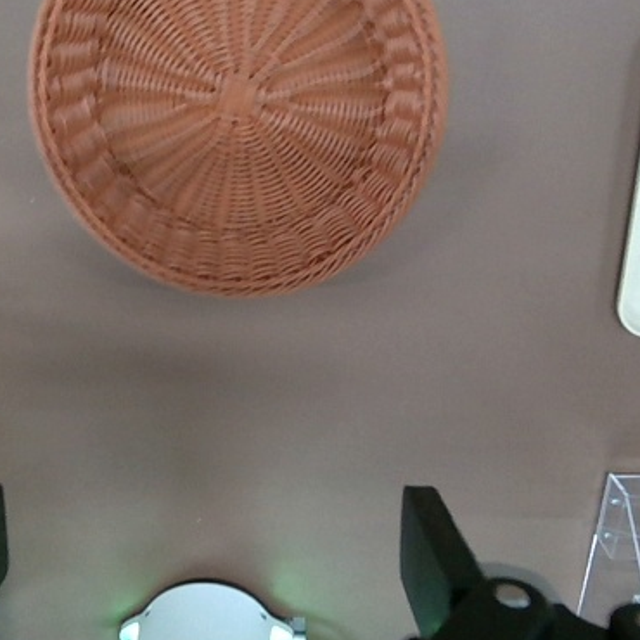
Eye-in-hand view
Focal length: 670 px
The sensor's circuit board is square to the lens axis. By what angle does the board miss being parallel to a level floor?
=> about 26°
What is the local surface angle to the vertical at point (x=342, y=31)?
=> about 88°
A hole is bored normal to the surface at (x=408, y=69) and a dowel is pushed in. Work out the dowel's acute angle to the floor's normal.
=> about 63°
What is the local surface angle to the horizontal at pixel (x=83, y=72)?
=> about 54°
